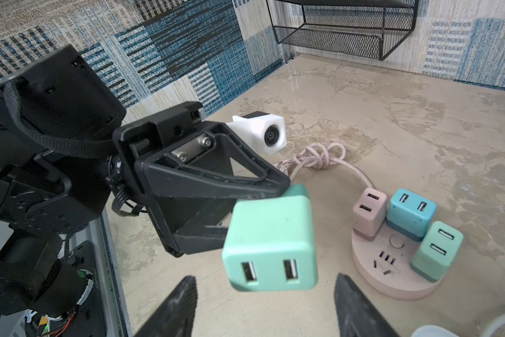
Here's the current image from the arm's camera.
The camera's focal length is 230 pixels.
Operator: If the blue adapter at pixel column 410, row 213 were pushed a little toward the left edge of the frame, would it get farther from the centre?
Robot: no
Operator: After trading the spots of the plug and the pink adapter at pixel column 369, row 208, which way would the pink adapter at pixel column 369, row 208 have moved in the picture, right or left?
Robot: left
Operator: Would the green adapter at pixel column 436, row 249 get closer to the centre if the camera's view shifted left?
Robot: no
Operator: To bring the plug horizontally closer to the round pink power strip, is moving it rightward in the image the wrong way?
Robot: no
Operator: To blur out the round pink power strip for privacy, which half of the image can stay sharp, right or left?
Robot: left
